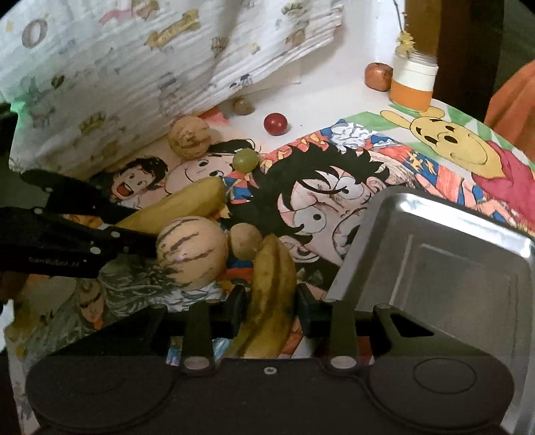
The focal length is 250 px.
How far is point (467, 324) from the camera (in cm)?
13.0
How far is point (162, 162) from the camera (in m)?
0.293
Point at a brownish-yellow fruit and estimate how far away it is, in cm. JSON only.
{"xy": [192, 248], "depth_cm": 15.1}
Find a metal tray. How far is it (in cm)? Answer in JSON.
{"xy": [422, 254], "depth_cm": 17.6}
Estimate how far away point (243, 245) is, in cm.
17.5
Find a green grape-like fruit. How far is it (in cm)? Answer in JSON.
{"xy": [246, 159], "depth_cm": 24.8}
